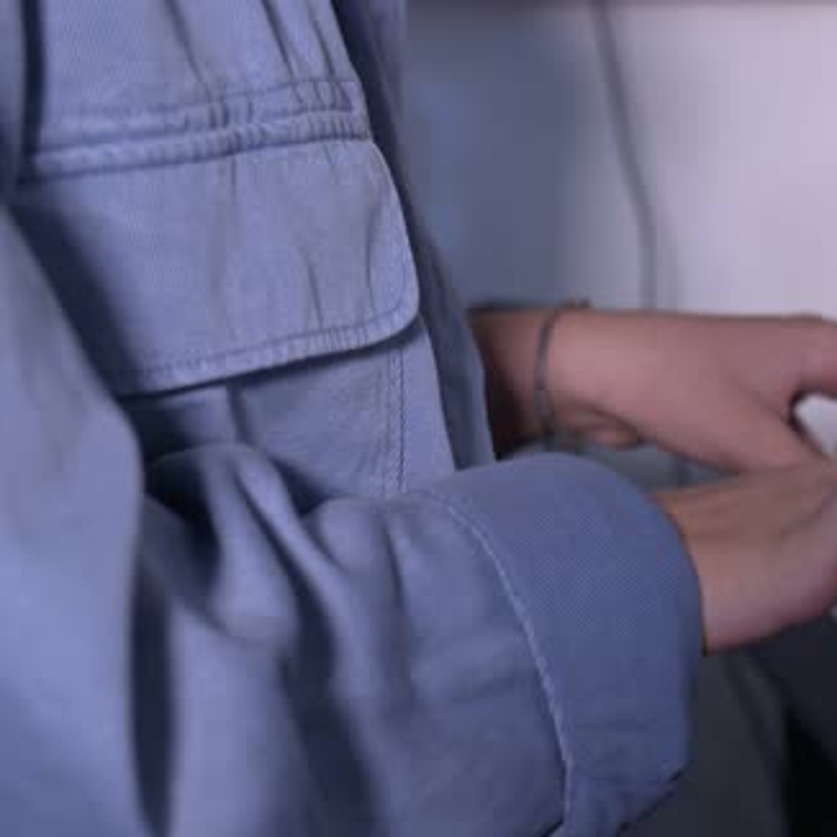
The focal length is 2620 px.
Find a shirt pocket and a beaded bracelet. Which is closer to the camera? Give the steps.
Shirt pocket: pixel (224, 263), depth ≈ 71.4 cm
Beaded bracelet: pixel (543, 371), depth ≈ 96.4 cm
Compare the depths: 71.4 < 96.4
Closer: shirt pocket
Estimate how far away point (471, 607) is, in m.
0.677
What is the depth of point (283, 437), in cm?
74.2
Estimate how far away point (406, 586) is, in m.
0.674
